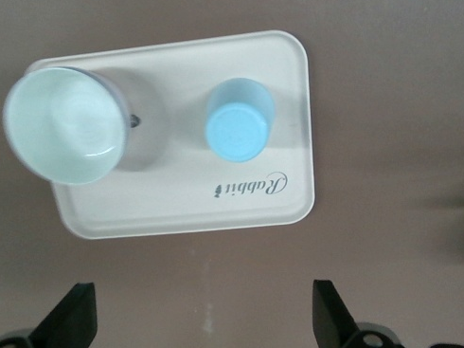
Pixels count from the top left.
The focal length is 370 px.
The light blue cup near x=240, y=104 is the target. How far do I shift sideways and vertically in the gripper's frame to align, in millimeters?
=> right: 19 mm, up: 87 mm
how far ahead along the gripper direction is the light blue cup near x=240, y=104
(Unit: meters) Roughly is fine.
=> 0.16 m
